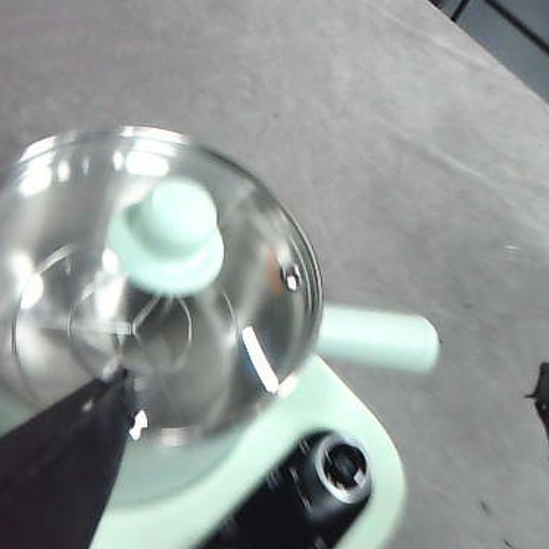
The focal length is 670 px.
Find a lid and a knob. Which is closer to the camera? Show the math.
Lid: pixel (122, 249), depth: about 27.7 cm
Knob: pixel (334, 474), depth: about 35.2 cm
Comparison: 27.7 < 35.2
Closer: lid
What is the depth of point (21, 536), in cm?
8.8
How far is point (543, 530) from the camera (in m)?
0.470
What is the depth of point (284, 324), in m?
0.314
